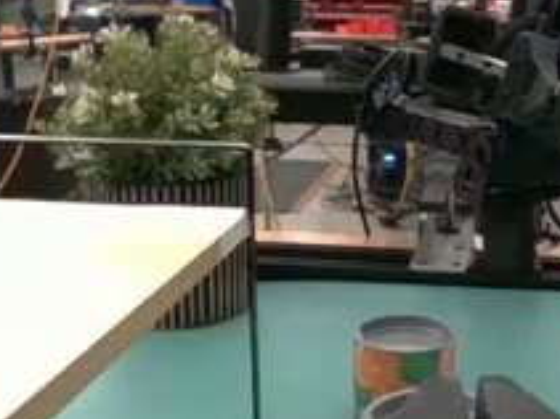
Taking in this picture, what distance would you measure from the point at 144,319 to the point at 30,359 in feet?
0.176

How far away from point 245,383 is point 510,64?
0.280 meters

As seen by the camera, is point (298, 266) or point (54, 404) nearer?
point (54, 404)

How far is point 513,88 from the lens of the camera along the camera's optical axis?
569mm

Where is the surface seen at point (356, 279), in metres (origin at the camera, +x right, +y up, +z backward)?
(0.073, -0.066, -0.792)

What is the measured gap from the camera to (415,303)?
725mm

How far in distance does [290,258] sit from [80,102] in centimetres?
26.5

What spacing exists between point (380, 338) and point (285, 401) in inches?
3.45

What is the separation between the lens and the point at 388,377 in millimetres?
495

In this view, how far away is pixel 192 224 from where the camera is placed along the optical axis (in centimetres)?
41.3

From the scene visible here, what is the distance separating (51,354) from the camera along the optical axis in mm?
271

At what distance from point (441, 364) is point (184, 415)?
16.6 cm

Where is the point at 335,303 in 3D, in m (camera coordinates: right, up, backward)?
(0.049, -0.081, -0.732)

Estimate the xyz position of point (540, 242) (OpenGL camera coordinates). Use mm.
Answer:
(255, -32, -817)

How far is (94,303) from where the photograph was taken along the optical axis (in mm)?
312

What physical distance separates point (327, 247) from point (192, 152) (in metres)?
0.239

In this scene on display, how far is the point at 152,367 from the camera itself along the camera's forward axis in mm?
621

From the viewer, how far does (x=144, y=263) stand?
14.01 inches

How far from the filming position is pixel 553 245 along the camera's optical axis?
0.819 m
